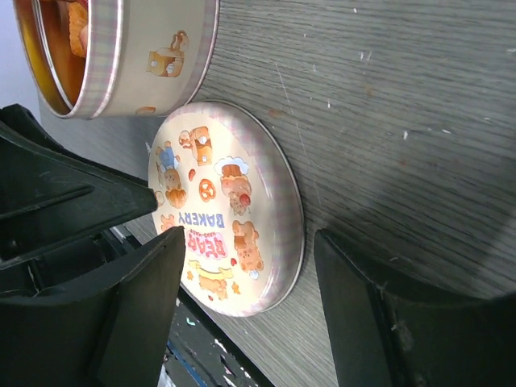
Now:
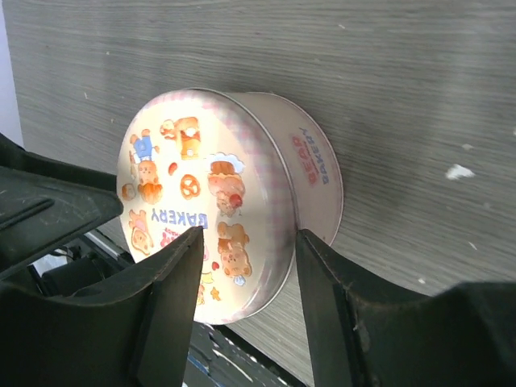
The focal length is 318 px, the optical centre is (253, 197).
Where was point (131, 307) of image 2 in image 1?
on the gripper
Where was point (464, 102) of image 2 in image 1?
out of view
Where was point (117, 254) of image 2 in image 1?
[123, 237]
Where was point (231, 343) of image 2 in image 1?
[248, 375]
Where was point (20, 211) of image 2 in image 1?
moved
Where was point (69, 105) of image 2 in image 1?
hidden
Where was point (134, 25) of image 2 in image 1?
out of view
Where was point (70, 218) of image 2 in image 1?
moved
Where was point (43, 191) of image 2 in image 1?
moved
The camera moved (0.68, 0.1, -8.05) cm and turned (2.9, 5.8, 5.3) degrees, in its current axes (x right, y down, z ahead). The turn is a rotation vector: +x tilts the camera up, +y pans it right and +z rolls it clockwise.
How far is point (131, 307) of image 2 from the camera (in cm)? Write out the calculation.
In image 1: it moves with the camera, so can't triangulate
Estimated depth ≈ 6.5 cm
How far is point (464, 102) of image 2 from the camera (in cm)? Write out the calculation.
In image 1: out of view, so can't triangulate
Estimated depth ≈ 14.5 cm
